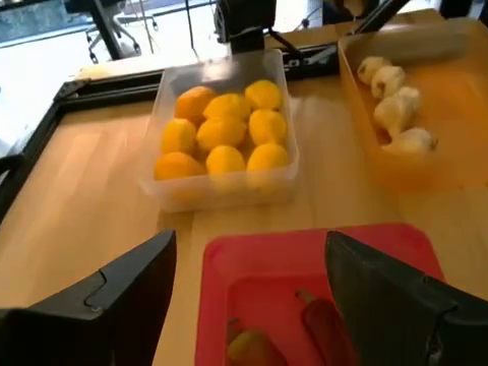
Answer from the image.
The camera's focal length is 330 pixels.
[request] Where is the whitish garlic bulb at [387, 81] left-right relative to the gripper fingers, and how far, in m? Round it. Answer in JSON. Positive means left.
[reply] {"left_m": -0.21}
[request] Please tell me how far I should go up or down in the gripper's own frame to center on the whitish garlic bulb at [387, 81]. Use m. Round it. Answer in JSON. Count up as positive.
[reply] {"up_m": 0.04}
[request] With 0.27 m more along my pointing direction, would I still be short of the whitish garlic bulb at [387, 81]? Answer in JSON.
[reply] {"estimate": true}
